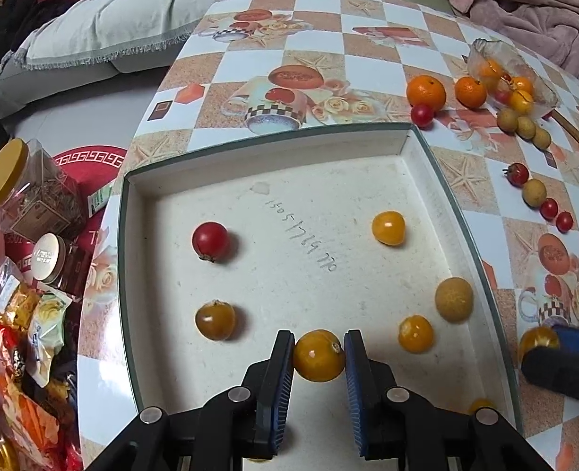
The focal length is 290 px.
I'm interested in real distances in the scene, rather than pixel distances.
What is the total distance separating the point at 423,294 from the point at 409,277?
0.015 meters

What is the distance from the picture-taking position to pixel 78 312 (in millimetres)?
307

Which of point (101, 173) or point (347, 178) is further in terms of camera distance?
point (101, 173)

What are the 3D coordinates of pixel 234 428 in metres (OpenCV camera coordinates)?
(-0.016, 0.051, 0.065)

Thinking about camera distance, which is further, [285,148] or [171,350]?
[285,148]

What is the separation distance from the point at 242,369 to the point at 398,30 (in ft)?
1.426

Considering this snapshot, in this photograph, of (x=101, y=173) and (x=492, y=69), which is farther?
(x=101, y=173)

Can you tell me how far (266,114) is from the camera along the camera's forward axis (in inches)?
9.30

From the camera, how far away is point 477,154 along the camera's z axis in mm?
226

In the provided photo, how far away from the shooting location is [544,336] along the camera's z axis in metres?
0.088

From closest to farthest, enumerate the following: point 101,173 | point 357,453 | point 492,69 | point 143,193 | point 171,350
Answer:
1. point 357,453
2. point 171,350
3. point 143,193
4. point 492,69
5. point 101,173

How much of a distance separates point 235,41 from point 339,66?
0.131 metres

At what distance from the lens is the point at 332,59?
27.2 centimetres

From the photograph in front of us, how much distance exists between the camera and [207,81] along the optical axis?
257mm

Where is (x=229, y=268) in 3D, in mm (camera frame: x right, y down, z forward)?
(-38, 20, 178)

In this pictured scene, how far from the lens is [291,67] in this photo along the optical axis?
264mm

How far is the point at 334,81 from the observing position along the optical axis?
0.257 meters

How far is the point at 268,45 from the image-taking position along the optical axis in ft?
0.928

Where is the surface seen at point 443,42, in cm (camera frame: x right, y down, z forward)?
(21.0, -28.8, 31.1)

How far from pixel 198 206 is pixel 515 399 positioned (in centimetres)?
24.5

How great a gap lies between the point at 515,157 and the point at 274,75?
0.259 metres

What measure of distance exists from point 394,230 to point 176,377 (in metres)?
0.161

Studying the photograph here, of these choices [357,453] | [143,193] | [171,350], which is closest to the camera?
[357,453]
